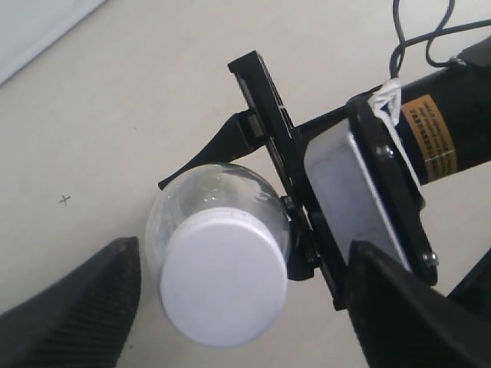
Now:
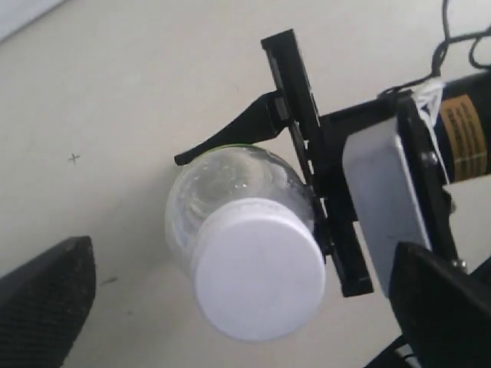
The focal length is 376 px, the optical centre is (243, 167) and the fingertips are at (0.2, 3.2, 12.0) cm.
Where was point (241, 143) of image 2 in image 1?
[217, 162]
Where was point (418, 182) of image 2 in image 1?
[377, 177]
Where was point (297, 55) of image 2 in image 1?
[263, 74]
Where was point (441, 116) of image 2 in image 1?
[405, 117]
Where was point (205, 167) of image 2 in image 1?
[177, 185]
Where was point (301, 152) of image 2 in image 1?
[281, 168]
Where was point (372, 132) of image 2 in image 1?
[329, 133]
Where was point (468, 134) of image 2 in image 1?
[434, 133]
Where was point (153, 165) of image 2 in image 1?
[140, 197]
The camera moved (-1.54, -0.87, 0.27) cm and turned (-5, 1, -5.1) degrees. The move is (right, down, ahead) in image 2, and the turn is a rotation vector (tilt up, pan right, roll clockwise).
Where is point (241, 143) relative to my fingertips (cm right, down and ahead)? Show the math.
Match in image 1: (217, 162)
Lens distortion: small
Corrected for the turn = (217, 162) rotated by (5, -1, 5.1) degrees = (212, 126)
Disparity in x = 212 − 241 = -29 px
Pixels from centre = 212 − 243 = -31 px
Depth = (focal length × move right − pixels from centre × move ahead) ÷ disparity = (376 × (-1.54) − (-31) × 0.27) ÷ (-29) = (-579.04 − (-8.37)) ÷ (-29) = -570.67 ÷ (-29) = 19.7 cm
Right of the camera = (x − centre x) × depth ÷ focal length = (241 − 243) × 19.7 ÷ 376 = -0.1 cm
Down from the camera = (y − centre y) × depth ÷ focal length = (143 − 167) × 19.7 ÷ 376 = -1.3 cm
Offset = (right, down, depth) − fingertips = (-0.1, -1.3, 19.7) − (0.2, 3.2, 12.0) = (-0.3, -4.5, 7.7) cm
Between the fingers? no
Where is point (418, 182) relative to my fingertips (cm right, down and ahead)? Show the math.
Match in image 1: (377, 177)
Lens distortion: small
Corrected for the turn = (377, 177) rotated by (5, -1, 5.1) degrees = (370, 156)
Disparity in x = 370 − 418 = -48 px
Pixels from centre = 370 − 243 = 127 px
Depth = (focal length × move right − pixels from centre × move ahead) ÷ disparity = (376 × (-1.54) − 127 × 0.27) ÷ (-48) = (-579.04 − 34.29) ÷ (-48) = -613.33 ÷ (-48) = 12.8 cm
Right of the camera = (x − centre x) × depth ÷ focal length = (418 − 243) × 12.8 ÷ 376 = 6.0 cm
Down from the camera = (y − centre y) × depth ÷ focal length = (182 − 167) × 12.8 ÷ 376 = 0.5 cm
Offset = (right, down, depth) − fingertips = (6.0, 0.5, 12.8) − (0.2, 3.2, 12.0) = (5.8, -2.7, 0.8) cm
Between the fingers? no
